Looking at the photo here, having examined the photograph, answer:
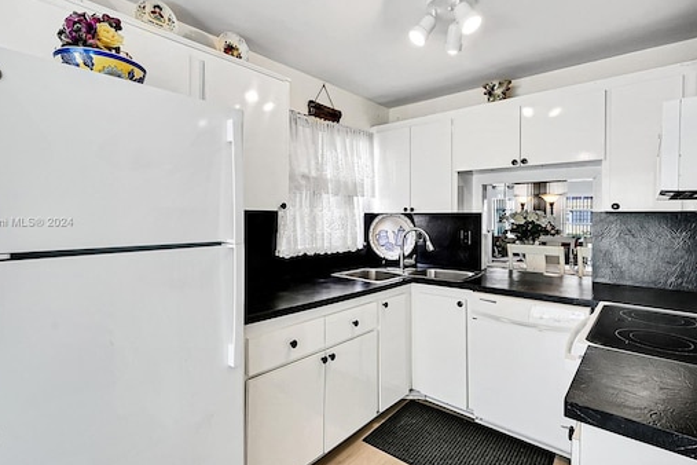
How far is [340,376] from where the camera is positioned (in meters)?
2.01

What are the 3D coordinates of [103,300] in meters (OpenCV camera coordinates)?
(-0.70, 0.19, 1.02)

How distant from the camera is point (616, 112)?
209cm

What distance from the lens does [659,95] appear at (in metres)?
1.96

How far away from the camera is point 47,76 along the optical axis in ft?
2.93

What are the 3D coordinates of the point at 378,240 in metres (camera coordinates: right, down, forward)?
(0.26, 0.06, 3.25)

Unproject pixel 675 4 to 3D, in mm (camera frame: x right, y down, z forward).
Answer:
(1570, -1098, 1765)

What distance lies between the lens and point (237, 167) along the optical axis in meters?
1.33

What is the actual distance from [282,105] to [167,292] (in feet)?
4.17

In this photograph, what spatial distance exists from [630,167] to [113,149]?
250cm

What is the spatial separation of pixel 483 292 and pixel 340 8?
1.79 metres

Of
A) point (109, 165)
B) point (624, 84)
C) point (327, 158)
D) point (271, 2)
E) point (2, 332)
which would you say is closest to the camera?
point (2, 332)

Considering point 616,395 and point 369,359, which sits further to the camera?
point 369,359

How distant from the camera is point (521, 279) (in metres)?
2.51

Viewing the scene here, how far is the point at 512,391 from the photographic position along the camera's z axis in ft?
7.12

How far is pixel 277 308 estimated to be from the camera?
1642 mm

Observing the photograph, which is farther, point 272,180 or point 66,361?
point 272,180

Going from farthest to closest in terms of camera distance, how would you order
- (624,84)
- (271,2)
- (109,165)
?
(624,84), (271,2), (109,165)

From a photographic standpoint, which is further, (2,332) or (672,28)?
(672,28)

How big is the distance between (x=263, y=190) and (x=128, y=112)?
0.94m

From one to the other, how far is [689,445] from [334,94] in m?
2.72

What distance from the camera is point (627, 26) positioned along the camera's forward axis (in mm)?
1977

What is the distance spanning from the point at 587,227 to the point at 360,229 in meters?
1.62
